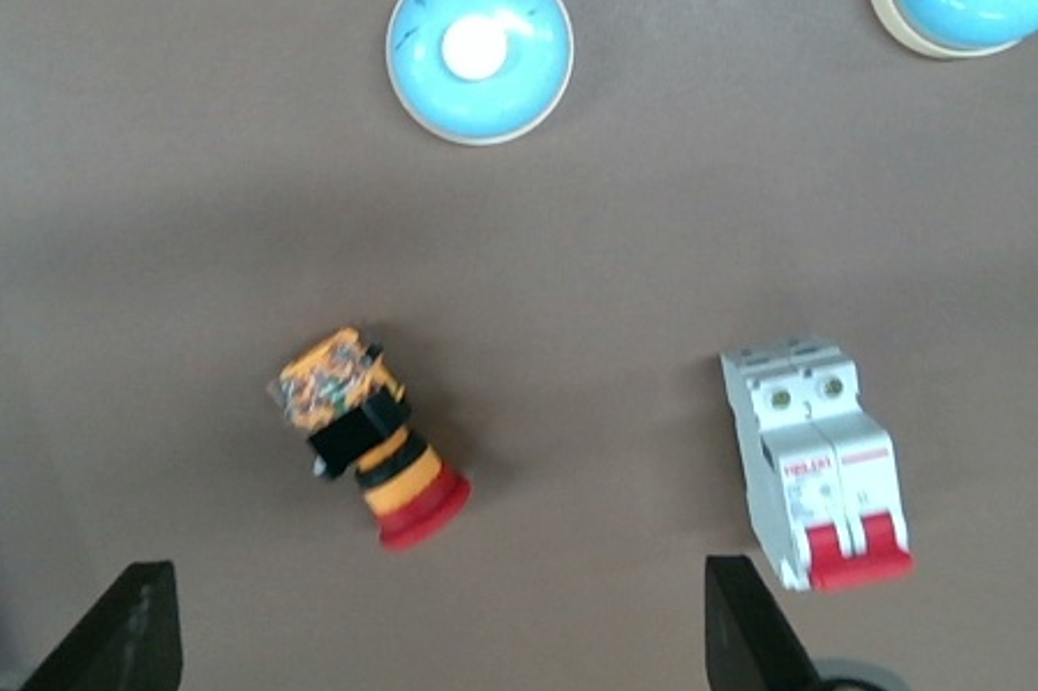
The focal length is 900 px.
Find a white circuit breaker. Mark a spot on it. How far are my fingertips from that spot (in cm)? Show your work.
Where the fingertips would meet: at (440, 574), depth ≈ 16.4 cm
White circuit breaker: at (819, 465), depth ≈ 27.7 cm
Ahead = object depth - fingertip depth = 27.7 - 16.4 = 11.3 cm
Right of the fingertips ≈ 11.0 cm
Down from the fingertips ≈ 0.8 cm
Straight-line distance = √(ahead² + right² + down²) = √(11.3² + 11.0² + 0.8²) = 15.8 cm
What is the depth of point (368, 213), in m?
0.326
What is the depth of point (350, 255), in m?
0.329
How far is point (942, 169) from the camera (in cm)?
32.3
